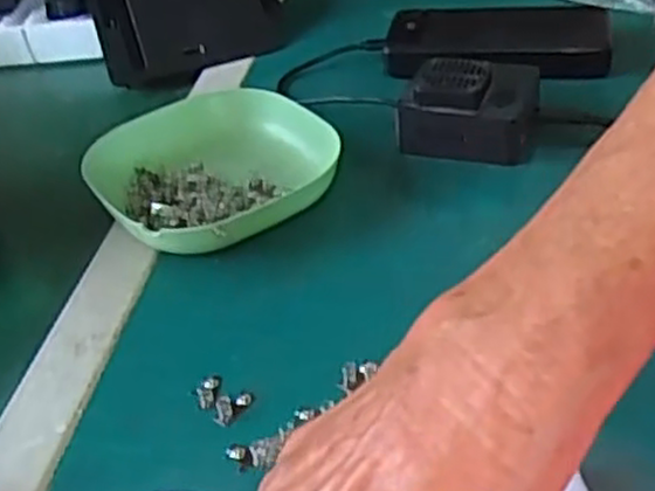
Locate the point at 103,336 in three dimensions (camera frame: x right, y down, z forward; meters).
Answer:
(-0.116, 0.047, 0.444)

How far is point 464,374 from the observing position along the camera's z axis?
8.57 inches

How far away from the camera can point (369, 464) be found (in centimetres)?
21.7

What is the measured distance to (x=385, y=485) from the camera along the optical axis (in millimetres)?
212

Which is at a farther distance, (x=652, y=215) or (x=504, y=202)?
(x=504, y=202)

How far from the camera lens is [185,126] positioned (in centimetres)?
56.8

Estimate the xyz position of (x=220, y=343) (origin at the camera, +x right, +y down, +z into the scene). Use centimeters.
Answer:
(-5.3, 4.9, 43.0)

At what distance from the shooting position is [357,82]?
0.637m

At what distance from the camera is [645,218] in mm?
223

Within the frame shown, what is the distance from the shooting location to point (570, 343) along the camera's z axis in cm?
21.1

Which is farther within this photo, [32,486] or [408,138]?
[408,138]

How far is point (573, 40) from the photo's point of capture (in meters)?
0.604

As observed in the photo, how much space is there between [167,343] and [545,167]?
25.1 centimetres

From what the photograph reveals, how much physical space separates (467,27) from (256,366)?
0.334 m

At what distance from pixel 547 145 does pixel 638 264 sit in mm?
337

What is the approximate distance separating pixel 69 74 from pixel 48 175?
6.26 inches

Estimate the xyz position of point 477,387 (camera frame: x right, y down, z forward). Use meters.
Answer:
(0.037, 0.035, 0.214)

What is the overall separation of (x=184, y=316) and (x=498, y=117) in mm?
223

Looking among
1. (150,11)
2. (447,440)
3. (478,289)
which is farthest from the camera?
(150,11)

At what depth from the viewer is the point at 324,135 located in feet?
1.751

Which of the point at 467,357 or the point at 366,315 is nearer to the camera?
the point at 467,357

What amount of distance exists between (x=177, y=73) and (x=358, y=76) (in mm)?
144

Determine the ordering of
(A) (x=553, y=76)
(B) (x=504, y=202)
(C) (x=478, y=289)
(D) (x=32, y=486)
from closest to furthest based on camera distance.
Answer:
(C) (x=478, y=289) < (D) (x=32, y=486) < (B) (x=504, y=202) < (A) (x=553, y=76)
